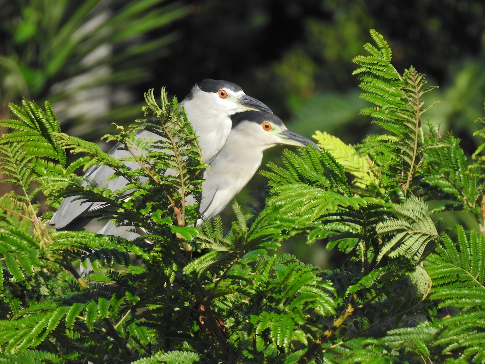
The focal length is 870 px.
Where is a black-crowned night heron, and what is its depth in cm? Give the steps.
Position in the image: (205, 125)
Edges: (50, 222), (244, 94)
Apparent span = sqrt((244 - 50)^2 + (222 - 94)^2) = 232 px
Real span ≈ 46.0 cm
Depth = focal length * real span / apparent span = 870 * 46.0 / 232 = 172.5 cm
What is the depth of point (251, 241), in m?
0.921
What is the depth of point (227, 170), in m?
1.785
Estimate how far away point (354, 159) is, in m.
1.134
